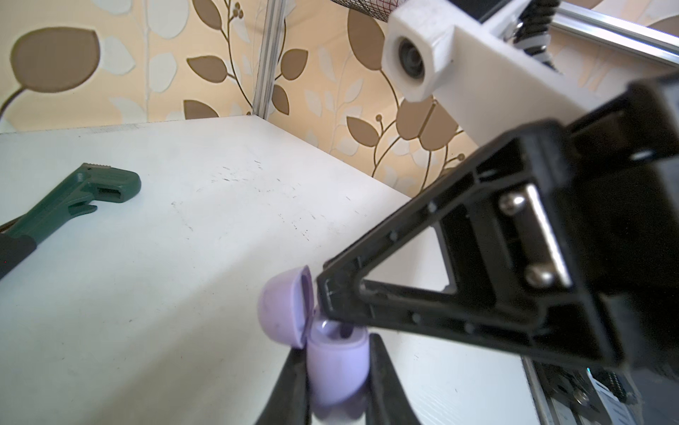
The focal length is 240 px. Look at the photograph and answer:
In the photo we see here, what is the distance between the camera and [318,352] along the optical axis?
70mm

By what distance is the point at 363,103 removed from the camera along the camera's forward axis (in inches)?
25.25

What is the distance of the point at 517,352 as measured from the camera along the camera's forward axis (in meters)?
0.068

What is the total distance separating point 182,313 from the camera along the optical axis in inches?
8.17

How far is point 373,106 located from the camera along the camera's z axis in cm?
63.3

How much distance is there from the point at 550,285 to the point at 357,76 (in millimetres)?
660

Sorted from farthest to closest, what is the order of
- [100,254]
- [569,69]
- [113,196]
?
1. [569,69]
2. [113,196]
3. [100,254]

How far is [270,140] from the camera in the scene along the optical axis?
0.591 m

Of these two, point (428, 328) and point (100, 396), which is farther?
point (100, 396)

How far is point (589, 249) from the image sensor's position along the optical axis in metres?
0.060

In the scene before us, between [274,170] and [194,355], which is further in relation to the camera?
[274,170]

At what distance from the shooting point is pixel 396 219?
0.076 m

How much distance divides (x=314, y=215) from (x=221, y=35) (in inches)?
18.35

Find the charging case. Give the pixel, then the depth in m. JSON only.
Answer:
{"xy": [338, 362], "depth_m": 0.068}

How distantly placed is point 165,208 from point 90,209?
0.065m

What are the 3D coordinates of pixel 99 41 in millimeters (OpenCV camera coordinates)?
(-373, -247, 368)

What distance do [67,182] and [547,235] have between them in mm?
393

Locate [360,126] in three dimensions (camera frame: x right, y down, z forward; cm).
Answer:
(6.1, -22.2, 66.5)
